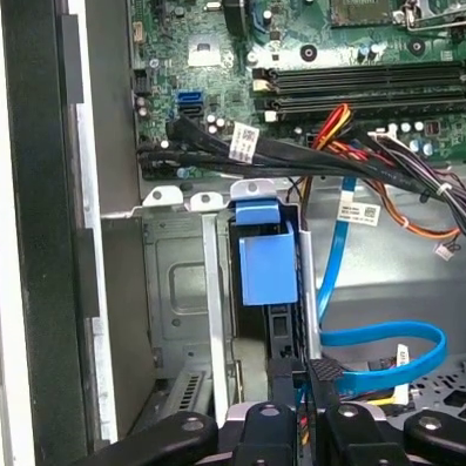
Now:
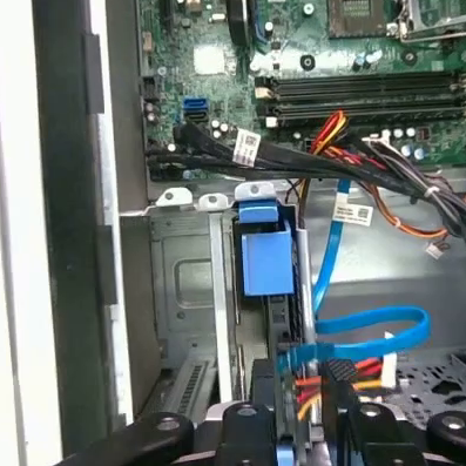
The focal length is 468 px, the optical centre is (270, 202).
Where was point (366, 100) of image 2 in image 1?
[371, 92]
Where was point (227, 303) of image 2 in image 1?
[223, 311]
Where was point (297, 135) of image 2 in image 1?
[298, 130]
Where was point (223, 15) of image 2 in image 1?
[218, 3]
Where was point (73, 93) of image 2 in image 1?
[47, 80]
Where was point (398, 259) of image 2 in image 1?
[406, 262]
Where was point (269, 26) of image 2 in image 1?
[267, 14]
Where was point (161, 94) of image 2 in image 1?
[153, 88]
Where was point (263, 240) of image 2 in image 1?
[263, 243]
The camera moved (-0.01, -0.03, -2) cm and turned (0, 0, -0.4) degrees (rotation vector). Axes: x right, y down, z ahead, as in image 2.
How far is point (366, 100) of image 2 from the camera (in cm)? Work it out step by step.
Match in image 1: (371, 92)
Lens distortion: small
Corrected for the turn = (371, 92) rotated by (0, 0, 0.4) degrees = (372, 93)
Disparity in y = 93 - 100 = -7 px, too small to triangulate
Estimated depth ≈ 33.3 cm
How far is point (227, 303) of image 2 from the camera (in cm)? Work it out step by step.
Match in image 1: (223, 311)
Lens distortion: small
Corrected for the turn = (223, 311) rotated by (0, 0, 0.4) degrees = (222, 311)
Disparity in y = 311 - 303 = 8 px, too small to triangulate
Estimated depth ≈ 20.0 cm
